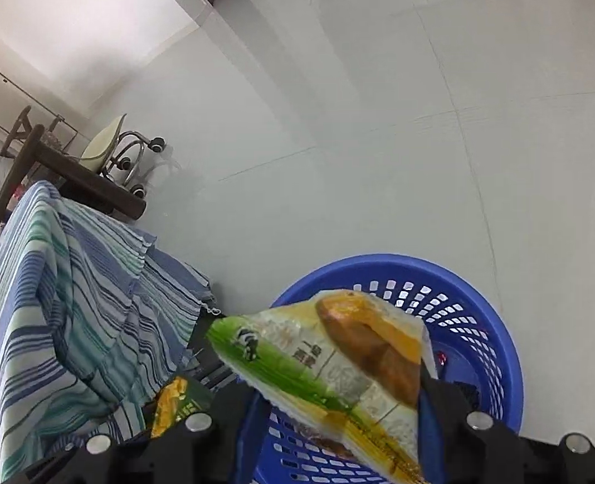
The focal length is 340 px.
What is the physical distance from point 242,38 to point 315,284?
1.57m

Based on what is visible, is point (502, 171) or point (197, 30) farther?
point (197, 30)

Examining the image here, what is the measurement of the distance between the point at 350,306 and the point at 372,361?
0.060 feet

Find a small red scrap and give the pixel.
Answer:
[440, 359]

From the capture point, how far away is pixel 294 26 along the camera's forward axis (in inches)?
49.24

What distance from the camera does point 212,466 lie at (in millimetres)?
61

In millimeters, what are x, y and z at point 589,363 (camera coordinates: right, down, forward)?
(415, 164, 334)

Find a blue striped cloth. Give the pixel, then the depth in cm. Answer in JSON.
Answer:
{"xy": [66, 303], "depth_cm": 27.2}

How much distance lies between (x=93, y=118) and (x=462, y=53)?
9.412 ft

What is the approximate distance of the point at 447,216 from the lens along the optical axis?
557mm

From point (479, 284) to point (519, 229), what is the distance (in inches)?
4.70

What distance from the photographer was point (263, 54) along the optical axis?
4.056 feet

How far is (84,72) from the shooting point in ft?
7.29

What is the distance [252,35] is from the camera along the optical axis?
1424 millimetres

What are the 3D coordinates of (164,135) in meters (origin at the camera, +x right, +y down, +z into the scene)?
(-0.571, -0.461, 1.341)

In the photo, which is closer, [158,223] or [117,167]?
[158,223]

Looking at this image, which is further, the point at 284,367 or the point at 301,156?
the point at 301,156

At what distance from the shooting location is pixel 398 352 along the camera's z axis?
0.09 metres

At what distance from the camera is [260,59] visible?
1.22 meters
